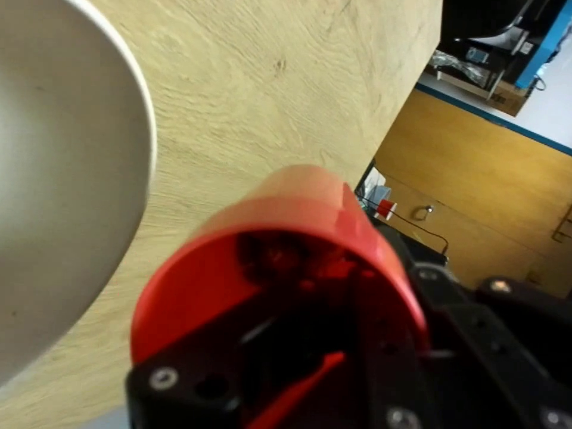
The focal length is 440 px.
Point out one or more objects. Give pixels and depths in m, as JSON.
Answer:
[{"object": "bowl", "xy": [8, 179], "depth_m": 0.175}]

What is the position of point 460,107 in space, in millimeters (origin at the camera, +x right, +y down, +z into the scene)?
(1138, -697, 2857)

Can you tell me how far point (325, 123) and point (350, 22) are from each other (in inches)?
4.63

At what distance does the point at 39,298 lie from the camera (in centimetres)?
17.2

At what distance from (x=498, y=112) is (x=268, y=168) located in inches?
110.46

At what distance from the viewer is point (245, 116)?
1.144 feet

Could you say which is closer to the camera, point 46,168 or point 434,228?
point 46,168

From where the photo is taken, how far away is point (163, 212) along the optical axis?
318 mm

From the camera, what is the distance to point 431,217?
9.594 ft

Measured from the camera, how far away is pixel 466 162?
9.383 feet

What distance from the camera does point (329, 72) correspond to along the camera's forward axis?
452 millimetres

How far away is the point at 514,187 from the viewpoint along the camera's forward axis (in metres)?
2.79

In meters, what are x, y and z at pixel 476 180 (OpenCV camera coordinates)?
(1.238, -0.219, 2.844)

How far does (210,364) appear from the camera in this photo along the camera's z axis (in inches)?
3.51

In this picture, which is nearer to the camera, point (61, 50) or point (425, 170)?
point (61, 50)

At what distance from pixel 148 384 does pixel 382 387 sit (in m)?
0.04

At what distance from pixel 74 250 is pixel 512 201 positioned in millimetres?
3033

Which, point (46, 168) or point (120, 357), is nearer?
point (46, 168)
